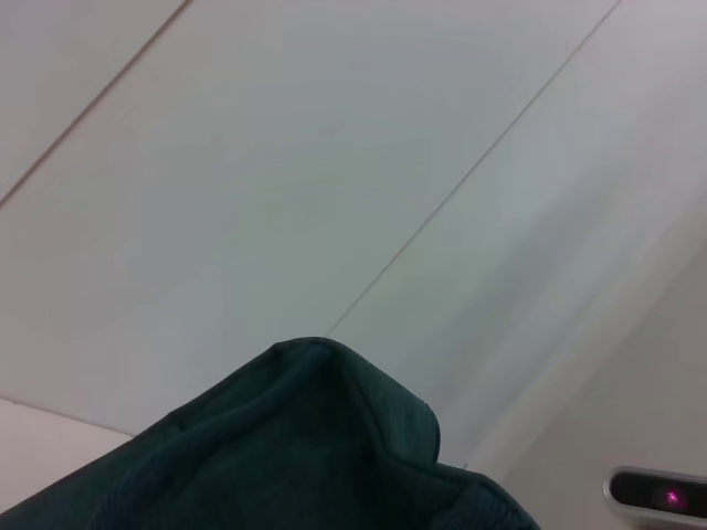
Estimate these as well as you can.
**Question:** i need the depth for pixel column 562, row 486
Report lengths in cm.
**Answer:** 157.0 cm

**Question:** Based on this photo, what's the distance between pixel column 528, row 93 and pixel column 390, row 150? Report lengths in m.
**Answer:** 0.191 m

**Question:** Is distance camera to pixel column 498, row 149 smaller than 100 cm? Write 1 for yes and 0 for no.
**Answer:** 1

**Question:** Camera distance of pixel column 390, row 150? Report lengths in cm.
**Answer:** 59.8 cm

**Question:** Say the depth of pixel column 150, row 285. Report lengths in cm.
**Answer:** 50.5 cm

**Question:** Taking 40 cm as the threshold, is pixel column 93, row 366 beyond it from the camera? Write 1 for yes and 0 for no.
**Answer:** 1

